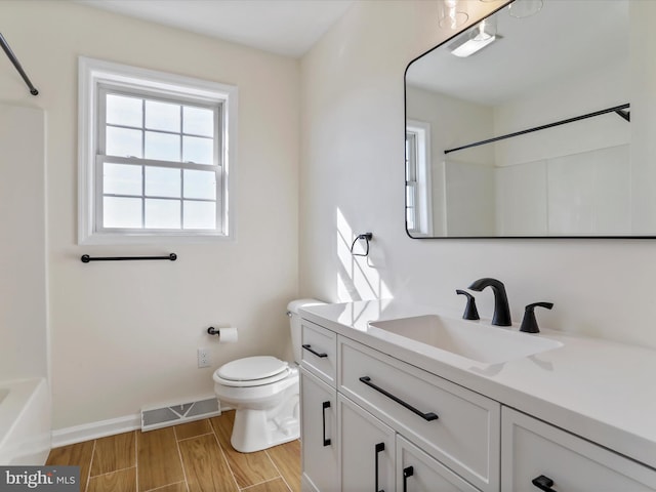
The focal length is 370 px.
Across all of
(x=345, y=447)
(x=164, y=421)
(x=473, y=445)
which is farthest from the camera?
(x=164, y=421)

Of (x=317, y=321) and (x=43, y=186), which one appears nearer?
(x=317, y=321)

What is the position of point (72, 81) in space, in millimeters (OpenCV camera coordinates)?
(-1494, -961, 2141)

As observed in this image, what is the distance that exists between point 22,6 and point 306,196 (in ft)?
6.38

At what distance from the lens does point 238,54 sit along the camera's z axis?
2609mm

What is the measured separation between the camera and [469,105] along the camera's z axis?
1479 mm

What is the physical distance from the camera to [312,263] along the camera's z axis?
8.66 feet

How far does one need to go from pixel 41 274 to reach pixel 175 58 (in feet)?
5.12

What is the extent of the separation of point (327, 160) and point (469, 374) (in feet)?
6.10

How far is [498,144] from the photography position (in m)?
1.35

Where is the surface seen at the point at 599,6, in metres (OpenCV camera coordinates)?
(0.79, -0.70, 1.07)

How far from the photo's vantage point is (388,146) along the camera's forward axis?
1.85 m

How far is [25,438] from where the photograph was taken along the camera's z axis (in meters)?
1.65

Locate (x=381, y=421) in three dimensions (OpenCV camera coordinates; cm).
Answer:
(16, 53, 111)

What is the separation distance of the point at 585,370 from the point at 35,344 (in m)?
2.50

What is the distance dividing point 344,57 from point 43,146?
5.91ft

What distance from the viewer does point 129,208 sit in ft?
7.83

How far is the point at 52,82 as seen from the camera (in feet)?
6.88

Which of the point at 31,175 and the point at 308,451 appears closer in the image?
the point at 308,451

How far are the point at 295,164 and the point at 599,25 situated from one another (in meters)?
2.04

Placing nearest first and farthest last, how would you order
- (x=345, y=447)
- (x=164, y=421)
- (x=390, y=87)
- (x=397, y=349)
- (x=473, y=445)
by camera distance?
(x=473, y=445)
(x=397, y=349)
(x=345, y=447)
(x=390, y=87)
(x=164, y=421)

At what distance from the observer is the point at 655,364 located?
846mm

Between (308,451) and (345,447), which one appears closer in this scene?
(345,447)
